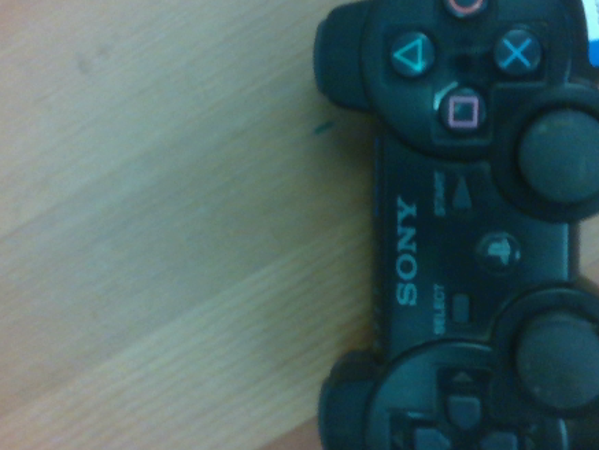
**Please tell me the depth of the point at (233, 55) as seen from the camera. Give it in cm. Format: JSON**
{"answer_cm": 22.0}

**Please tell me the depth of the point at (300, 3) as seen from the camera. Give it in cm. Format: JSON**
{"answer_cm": 21.8}

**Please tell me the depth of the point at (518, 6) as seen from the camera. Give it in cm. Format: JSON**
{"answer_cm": 17.4}

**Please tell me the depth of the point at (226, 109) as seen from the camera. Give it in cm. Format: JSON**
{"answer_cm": 22.2}

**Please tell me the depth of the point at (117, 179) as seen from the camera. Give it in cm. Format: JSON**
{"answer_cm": 22.4}

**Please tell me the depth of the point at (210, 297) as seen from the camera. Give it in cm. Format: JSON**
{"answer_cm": 23.0}

